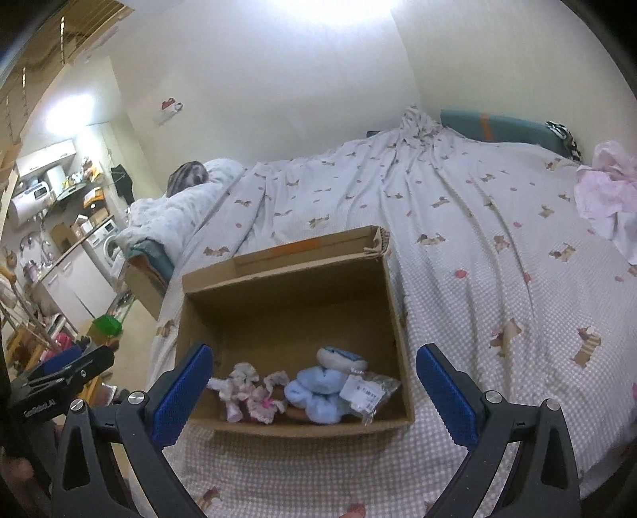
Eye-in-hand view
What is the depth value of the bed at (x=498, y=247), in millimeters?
~384 millimeters.
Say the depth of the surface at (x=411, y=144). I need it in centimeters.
~118.1 centimeters.
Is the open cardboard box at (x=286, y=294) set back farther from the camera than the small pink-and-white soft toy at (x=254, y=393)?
Yes.
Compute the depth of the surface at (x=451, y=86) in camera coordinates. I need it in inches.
~37.9 inches.
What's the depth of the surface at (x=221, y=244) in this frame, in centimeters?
~71.4 centimeters.
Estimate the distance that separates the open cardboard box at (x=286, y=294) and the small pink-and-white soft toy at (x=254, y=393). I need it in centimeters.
~14.2 centimeters.
